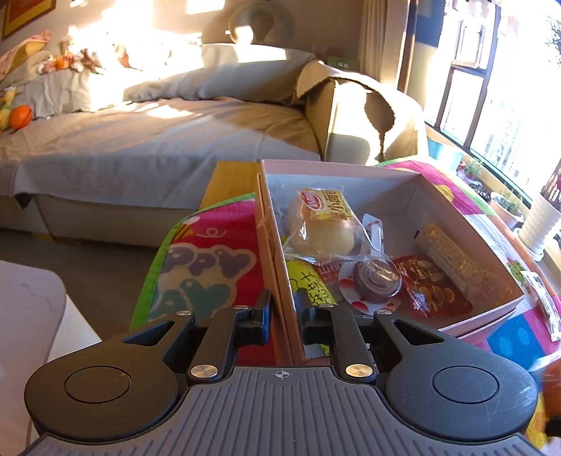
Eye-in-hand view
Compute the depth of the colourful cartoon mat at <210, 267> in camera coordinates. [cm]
22.0 centimetres
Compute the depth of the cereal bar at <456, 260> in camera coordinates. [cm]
21.5 centimetres
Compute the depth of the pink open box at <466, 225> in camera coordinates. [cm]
20.7 centimetres
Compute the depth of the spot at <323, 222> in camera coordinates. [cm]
20.2 centimetres
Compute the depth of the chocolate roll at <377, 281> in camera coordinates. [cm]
19.8 centimetres
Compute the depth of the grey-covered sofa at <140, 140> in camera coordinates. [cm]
65.6 centimetres
